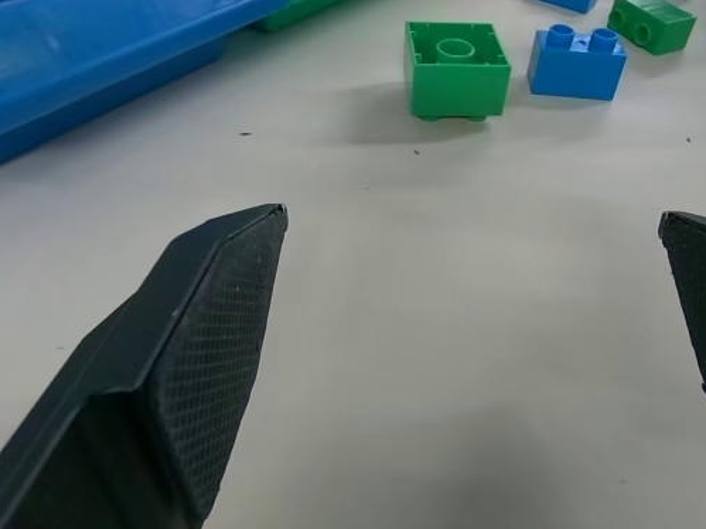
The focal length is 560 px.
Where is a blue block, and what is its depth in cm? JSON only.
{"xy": [573, 64], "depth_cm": 20.0}
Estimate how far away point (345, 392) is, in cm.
11.1
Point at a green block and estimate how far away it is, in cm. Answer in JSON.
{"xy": [457, 67], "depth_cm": 17.3}
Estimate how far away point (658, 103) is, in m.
0.21
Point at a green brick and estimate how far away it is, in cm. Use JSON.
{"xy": [645, 20], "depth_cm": 24.1}
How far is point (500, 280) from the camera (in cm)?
13.8
